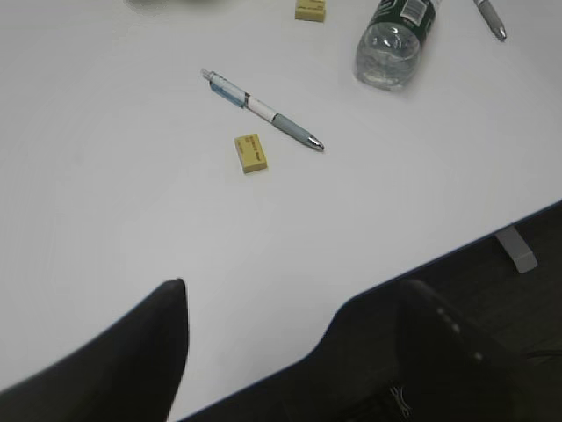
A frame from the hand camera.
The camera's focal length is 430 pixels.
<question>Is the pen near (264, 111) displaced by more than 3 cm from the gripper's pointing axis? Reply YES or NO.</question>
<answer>NO</answer>
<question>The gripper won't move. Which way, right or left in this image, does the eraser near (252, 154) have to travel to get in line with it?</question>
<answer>right</answer>
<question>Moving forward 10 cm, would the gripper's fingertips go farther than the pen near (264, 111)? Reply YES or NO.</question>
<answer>NO</answer>
